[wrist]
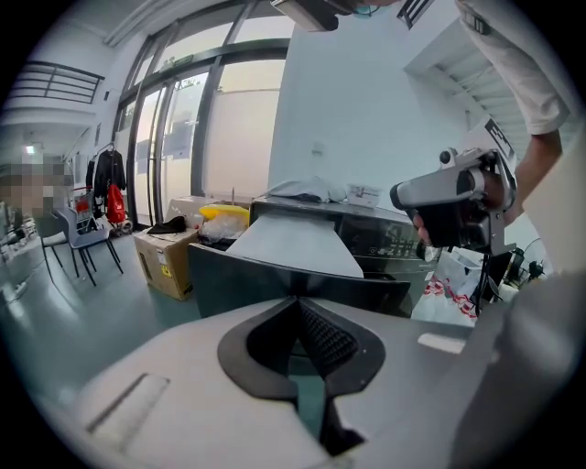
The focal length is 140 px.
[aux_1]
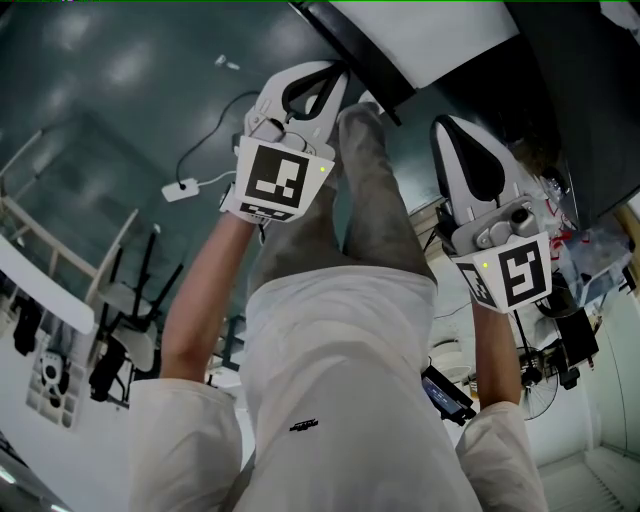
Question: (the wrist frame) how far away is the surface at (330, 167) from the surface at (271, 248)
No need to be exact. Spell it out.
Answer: one hundred five centimetres

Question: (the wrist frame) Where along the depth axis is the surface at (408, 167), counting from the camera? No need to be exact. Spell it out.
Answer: ninety-eight centimetres

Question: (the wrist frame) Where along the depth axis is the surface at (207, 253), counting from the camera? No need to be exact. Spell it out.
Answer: twelve centimetres

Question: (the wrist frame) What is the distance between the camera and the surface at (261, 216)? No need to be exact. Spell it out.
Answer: twenty-nine centimetres

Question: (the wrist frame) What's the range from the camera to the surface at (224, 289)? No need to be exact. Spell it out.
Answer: twelve centimetres

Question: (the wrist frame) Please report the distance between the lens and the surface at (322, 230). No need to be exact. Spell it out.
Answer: twenty-five centimetres

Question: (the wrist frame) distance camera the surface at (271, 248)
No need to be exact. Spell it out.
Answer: seventeen centimetres

